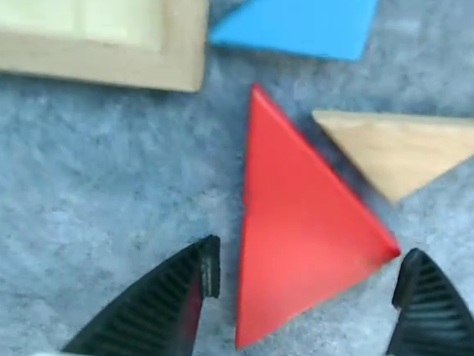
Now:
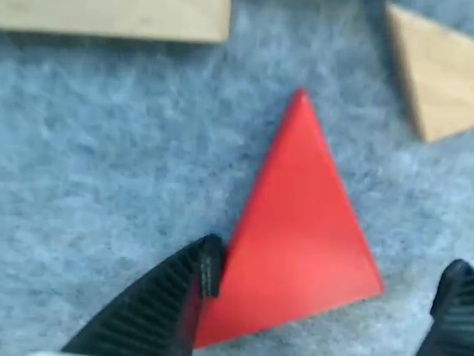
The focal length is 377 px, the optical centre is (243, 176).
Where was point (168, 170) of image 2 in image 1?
[145, 193]
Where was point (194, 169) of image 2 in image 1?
[168, 193]
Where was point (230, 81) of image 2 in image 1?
[203, 123]
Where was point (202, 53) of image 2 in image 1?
[178, 99]
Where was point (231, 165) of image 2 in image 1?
[203, 192]
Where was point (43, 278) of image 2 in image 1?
[27, 282]
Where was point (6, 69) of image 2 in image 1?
[6, 99]
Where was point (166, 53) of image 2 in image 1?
[147, 97]
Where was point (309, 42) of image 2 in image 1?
[272, 93]
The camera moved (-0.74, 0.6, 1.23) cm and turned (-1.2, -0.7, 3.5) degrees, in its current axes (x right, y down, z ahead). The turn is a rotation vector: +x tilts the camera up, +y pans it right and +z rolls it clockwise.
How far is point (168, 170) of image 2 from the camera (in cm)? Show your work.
In image 1: (145, 193)
Lens distortion: small
With the camera's turn undone = (145, 193) rotated by (1.2, 0.7, -3.5) degrees = (151, 191)
Disparity in y = 191 - 170 = 21 px
Pixels from centre = 191 - 176 = 15 px
Depth = (focal length * move down - pixels from centre * move ahead) / disparity = (377 * 0.6 - 15 * 1.23) / 21 = (226.2 - 18.45) / 21 = 207.75 / 21 = 9.9 cm
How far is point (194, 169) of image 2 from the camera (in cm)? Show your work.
In image 1: (168, 193)
Lens distortion: small
With the camera's turn undone = (168, 193) rotated by (1.2, 0.7, -3.5) degrees = (174, 189)
Disparity in x = 174 - 194 = -20 px
Pixels from centre = 174 - 243 = -69 px
Depth = (focal length * move right - pixels from centre * move ahead) / disparity = (377 * (-0.74) - (-69) * 1.23) / (-20) = (-278.98 - (-84.87)) / (-20) = -194.11 / (-20) = 9.7 cm
